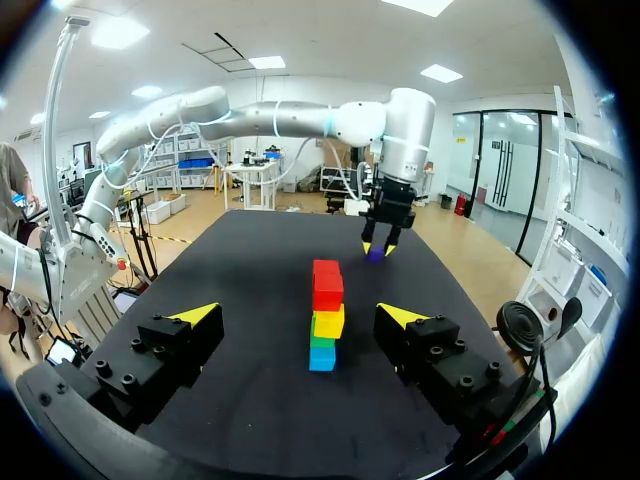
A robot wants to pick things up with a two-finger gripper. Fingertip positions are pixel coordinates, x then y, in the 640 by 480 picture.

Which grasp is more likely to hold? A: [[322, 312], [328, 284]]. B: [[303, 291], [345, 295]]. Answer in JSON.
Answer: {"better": "B", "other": "too_narrow"}

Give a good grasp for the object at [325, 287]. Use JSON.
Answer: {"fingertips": [[303, 296], [347, 297]]}

